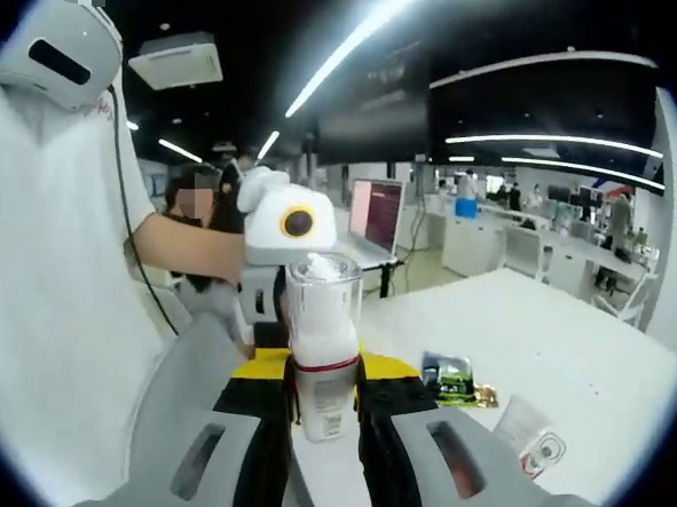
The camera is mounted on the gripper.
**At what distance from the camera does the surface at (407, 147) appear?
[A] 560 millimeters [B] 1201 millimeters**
A

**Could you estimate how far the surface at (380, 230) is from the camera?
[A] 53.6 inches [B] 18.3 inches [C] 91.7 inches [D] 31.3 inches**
D

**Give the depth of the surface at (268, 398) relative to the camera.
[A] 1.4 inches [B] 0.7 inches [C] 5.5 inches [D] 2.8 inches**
D

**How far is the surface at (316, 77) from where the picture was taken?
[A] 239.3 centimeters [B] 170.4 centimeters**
A

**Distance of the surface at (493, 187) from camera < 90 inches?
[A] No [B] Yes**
A

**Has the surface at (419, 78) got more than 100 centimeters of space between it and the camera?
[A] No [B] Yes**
A

